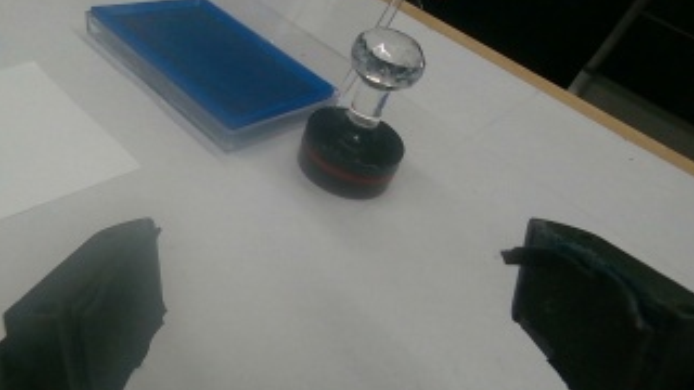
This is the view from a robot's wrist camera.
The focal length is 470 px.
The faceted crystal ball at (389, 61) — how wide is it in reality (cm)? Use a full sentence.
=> The true width of the faceted crystal ball at (389, 61) is 3.1 cm.
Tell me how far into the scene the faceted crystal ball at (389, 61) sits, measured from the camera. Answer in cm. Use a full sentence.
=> The faceted crystal ball at (389, 61) sits 20.3 cm from the camera.
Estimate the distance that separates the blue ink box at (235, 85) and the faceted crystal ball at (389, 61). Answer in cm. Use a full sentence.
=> The estimated distance from the faceted crystal ball at (389, 61) to the blue ink box at (235, 85) is 9.7 cm.
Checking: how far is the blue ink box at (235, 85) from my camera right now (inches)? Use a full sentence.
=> The blue ink box at (235, 85) appears at a camera distance of 10.4 in.
